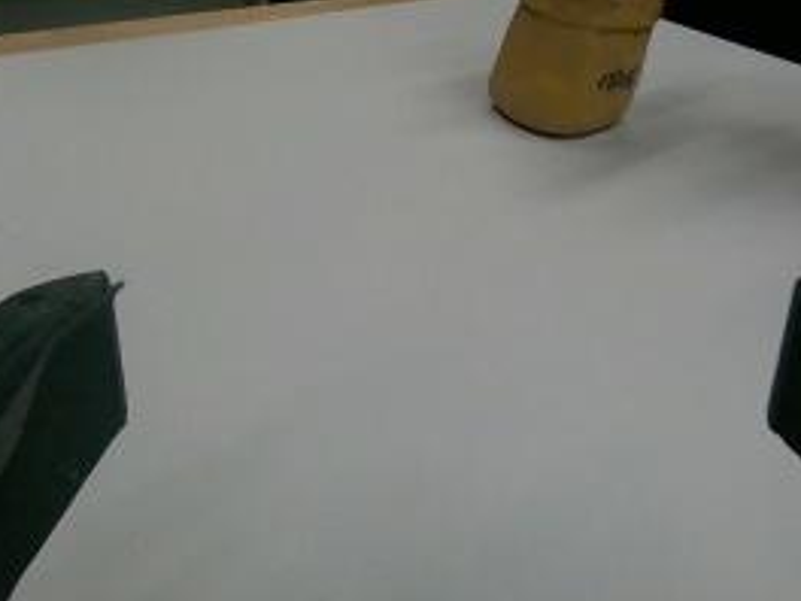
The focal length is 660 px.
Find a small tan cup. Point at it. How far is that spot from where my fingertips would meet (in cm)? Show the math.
Where the fingertips would meet: at (436, 308), depth: about 11.4 cm
Small tan cup: at (574, 50), depth: about 33.1 cm
Ahead = object depth - fingertip depth = 33.1 - 11.4 = 21.7 cm
Right of the fingertips: about 8.9 cm
Down from the fingertips: about -11.6 cm
Distance = sqrt(ahead^2 + right^2 + down^2) = sqrt(21.7^2 + 8.9^2 + (-11.6)^2) = 26.2 cm
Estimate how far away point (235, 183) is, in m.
0.29
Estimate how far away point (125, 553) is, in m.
0.15
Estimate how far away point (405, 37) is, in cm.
48.0
